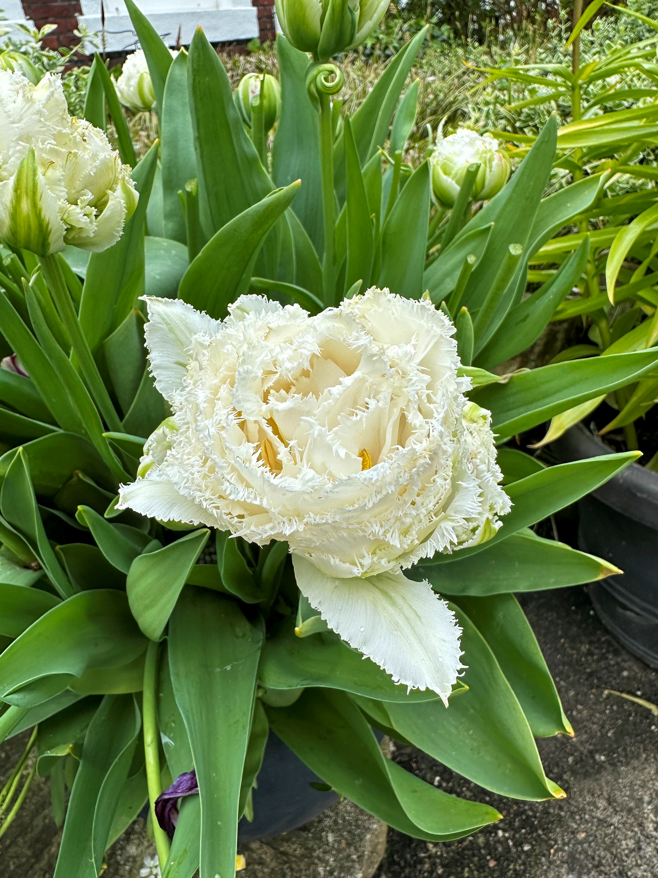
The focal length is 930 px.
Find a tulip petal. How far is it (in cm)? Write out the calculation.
Position in the image: (388, 623)
Edge pixels: (292, 562), (460, 667)
Size in the image = sqrt((460 - 292)^2 + (667 - 562)^2) = 198 px
Physical size ≈ 6.3 cm
Depth = focal length * physical size / size in the image = 930 * 6.3 / 198 = 29.6 cm
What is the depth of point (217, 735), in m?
0.36
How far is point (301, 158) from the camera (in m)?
0.52
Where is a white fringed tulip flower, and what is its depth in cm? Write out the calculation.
Position in the image: (328, 456)
Edge pixels: (163, 298), (458, 667)
Size in the image = sqrt((458 - 163)^2 + (667 - 298)^2) = 472 px
Physical size ≈ 15.1 cm
Depth = focal length * physical size / size in the image = 930 * 15.1 / 472 = 29.8 cm
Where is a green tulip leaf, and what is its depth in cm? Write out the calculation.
Position in the image: (161, 581)
Edge pixels: (137, 622), (195, 530)
Size in the image = sqrt((195 - 137)^2 + (622 - 530)^2) = 109 px
Physical size ≈ 4.2 cm
Depth = focal length * physical size / size in the image = 930 * 4.2 / 109 = 35.8 cm
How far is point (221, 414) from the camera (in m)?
0.29
